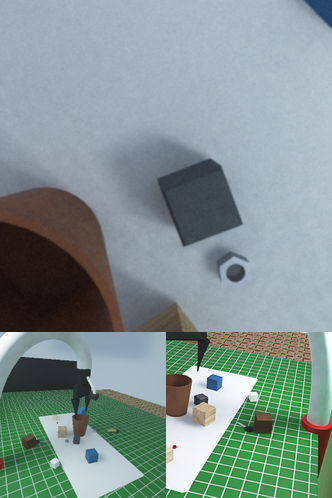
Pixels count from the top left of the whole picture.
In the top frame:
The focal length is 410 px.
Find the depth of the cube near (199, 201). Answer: ~19.5cm
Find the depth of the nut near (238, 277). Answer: ~23.0cm
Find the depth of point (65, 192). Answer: ~21.4cm
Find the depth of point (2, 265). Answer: ~21.9cm
